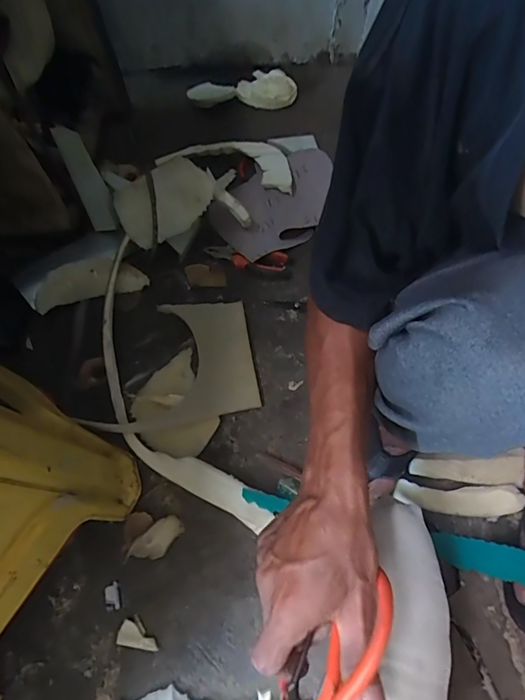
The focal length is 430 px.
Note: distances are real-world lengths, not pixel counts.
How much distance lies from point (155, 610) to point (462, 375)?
0.51m

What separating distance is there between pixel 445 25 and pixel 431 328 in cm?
14.6

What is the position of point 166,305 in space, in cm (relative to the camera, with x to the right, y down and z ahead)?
(-15.7, -7.3, 70.0)

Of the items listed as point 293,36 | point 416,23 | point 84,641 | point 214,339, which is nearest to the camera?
point 416,23

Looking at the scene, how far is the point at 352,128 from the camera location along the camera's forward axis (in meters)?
0.27

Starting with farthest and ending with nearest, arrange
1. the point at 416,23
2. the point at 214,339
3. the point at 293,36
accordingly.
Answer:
the point at 293,36
the point at 214,339
the point at 416,23

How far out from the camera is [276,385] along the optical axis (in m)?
0.67

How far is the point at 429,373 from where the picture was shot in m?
0.25

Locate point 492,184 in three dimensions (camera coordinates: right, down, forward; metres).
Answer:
(0.119, -0.086, 0.221)

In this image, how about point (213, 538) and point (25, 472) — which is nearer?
point (25, 472)

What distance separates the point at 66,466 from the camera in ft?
1.50

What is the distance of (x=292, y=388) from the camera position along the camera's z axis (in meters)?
0.67

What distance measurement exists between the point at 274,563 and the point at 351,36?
1.22m

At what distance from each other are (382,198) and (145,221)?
0.53 m

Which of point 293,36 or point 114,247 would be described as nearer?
point 114,247

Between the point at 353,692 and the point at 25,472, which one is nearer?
the point at 353,692

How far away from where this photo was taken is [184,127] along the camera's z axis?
2.810ft

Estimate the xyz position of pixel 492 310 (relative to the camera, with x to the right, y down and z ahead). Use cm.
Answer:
(11.7, -2.0, 21.9)

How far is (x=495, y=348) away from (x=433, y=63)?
0.477 ft

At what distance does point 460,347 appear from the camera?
0.750ft

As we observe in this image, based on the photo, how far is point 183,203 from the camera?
71.0 centimetres

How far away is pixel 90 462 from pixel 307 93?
0.99 metres

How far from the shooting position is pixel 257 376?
2.236ft
